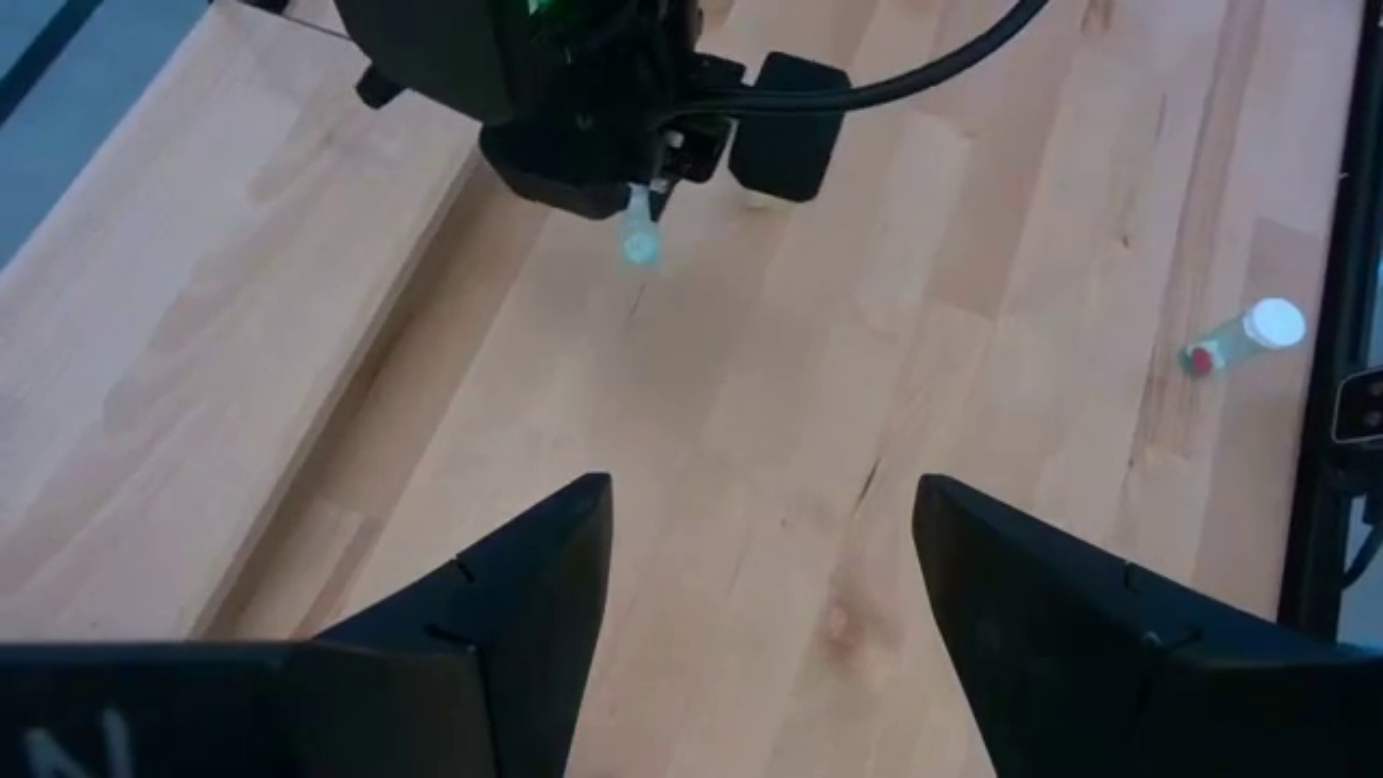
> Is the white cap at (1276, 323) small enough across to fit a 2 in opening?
yes
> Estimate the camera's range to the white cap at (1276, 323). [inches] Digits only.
14.2
